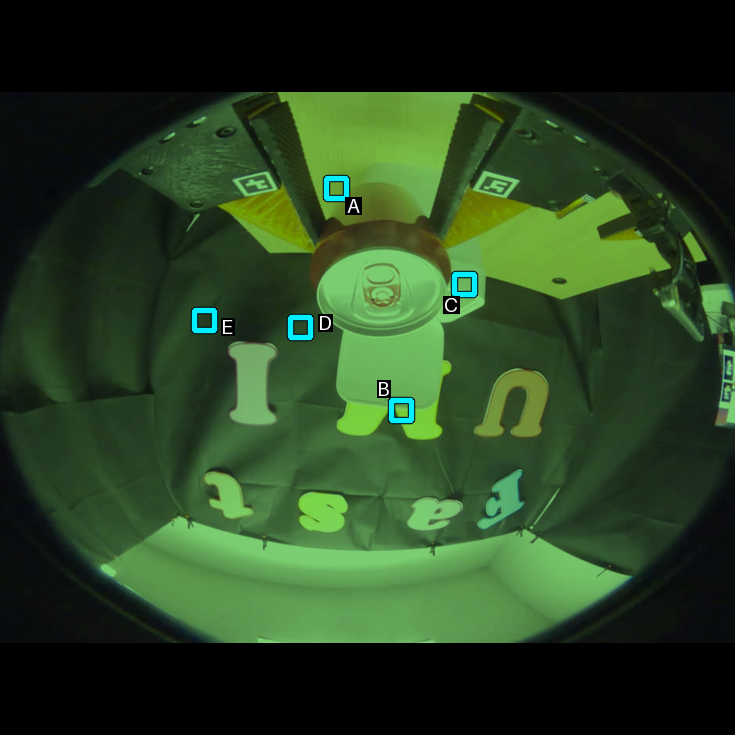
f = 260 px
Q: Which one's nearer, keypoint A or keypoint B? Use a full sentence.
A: Comparing how far keypoint A and keypoint B are from the camera, the nearer is keypoint A.
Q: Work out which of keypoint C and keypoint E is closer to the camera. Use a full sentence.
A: The nearer to the camera, of keypoint C and keypoint E, is keypoint C.
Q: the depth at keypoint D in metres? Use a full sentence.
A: In this image, the depth of keypoint D is roughly 0.741 m.
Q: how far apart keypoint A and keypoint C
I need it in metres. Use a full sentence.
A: The distance of keypoint A from keypoint C is about 0.379 m.
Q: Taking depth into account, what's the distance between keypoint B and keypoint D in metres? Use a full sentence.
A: As the crow flies, keypoint B to keypoint D is 0.436 m.
